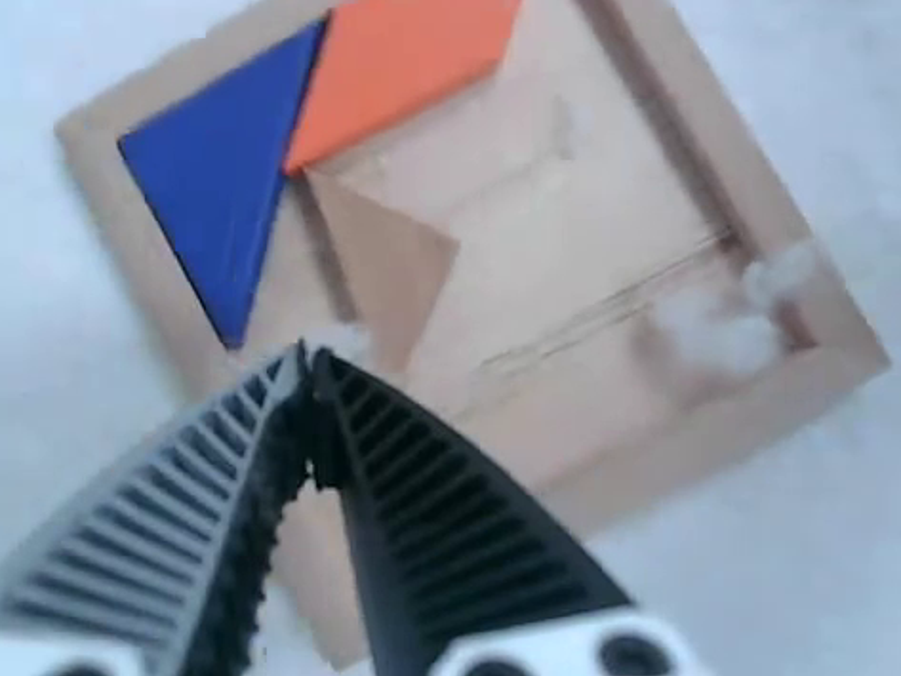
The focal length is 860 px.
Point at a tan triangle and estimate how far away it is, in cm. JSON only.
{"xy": [393, 258], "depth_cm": 17.6}
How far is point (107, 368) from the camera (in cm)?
18.1
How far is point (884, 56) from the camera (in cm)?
17.0
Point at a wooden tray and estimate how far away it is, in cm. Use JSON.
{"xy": [597, 178], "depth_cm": 17.3}
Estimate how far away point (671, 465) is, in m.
0.171
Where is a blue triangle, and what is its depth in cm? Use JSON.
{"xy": [202, 162], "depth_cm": 17.7}
